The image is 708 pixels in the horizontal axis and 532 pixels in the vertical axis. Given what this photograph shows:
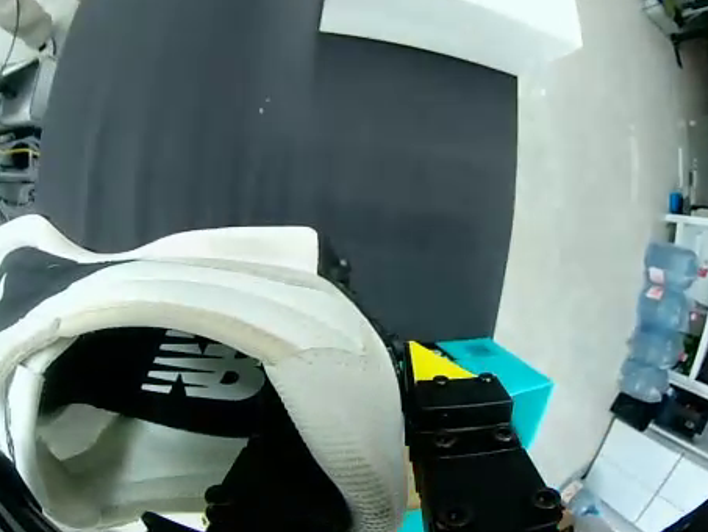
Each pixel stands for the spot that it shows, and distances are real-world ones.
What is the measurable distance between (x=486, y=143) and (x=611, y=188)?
1.682 metres

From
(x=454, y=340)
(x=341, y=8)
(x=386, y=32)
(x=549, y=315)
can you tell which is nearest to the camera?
(x=341, y=8)

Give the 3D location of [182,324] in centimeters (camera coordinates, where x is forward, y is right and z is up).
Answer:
(7.1, -4.1, -1.5)

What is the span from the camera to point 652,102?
143.5cm

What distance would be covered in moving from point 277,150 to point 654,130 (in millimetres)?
2595

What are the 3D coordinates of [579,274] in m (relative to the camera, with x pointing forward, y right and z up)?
(1.501, 1.210, -0.080)

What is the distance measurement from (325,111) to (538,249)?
138.7 centimetres

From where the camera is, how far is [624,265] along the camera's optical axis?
1.591 metres

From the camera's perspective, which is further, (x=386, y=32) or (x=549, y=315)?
(x=549, y=315)

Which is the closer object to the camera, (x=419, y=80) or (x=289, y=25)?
(x=289, y=25)

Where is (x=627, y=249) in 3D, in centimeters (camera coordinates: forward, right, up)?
(157.4, 171.9, 4.8)

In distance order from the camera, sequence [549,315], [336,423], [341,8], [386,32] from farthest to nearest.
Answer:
[549,315]
[386,32]
[341,8]
[336,423]

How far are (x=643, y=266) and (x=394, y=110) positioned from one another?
2.332 meters

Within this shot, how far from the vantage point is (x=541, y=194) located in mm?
1351

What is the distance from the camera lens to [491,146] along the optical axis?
416 millimetres

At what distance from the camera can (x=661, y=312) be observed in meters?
1.536

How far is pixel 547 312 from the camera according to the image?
1.495 m

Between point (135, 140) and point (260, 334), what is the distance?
39.6 centimetres

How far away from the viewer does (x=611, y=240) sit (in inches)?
59.87

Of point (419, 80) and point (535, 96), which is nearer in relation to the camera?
point (419, 80)

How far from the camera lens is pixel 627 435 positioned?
1.738 meters

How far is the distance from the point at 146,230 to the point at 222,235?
0.309m

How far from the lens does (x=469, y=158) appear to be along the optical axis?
1.357 feet
